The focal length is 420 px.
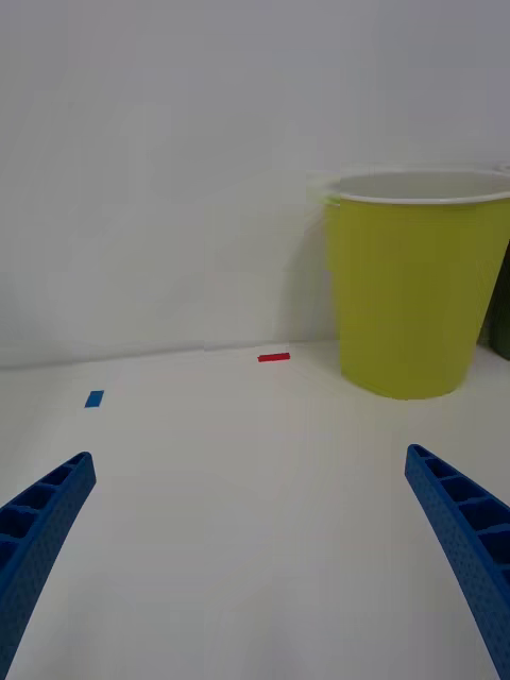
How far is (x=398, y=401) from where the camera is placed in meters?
0.490

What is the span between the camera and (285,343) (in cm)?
63.1

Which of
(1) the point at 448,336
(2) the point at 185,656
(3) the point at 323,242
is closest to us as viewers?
(2) the point at 185,656

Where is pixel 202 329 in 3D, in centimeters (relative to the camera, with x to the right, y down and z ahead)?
(-7.5, -1.8, 61.2)

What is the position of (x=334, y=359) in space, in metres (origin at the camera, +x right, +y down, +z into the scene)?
(0.112, 0.024, 0.581)

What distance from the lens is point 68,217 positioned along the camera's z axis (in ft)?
1.708

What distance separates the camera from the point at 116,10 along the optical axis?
0.423 meters

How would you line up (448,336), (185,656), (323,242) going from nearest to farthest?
1. (185,656)
2. (448,336)
3. (323,242)

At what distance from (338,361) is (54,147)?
17.38 inches

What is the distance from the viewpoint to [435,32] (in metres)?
0.457

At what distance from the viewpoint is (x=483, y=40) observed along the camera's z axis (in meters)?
0.466

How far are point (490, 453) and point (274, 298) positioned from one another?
1.070 ft

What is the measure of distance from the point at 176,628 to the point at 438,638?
170 millimetres

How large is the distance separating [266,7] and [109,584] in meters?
0.563

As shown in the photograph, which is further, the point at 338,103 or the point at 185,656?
the point at 338,103

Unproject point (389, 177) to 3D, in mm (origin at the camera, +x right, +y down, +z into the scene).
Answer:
(172, -207, 525)

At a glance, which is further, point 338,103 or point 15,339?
point 15,339

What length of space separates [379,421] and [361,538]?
15.4 centimetres

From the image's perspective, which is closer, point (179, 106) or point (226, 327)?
point (179, 106)

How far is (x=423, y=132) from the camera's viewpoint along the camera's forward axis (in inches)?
19.89

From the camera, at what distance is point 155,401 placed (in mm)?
526

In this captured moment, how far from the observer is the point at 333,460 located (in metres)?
0.413

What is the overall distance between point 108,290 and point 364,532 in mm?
435
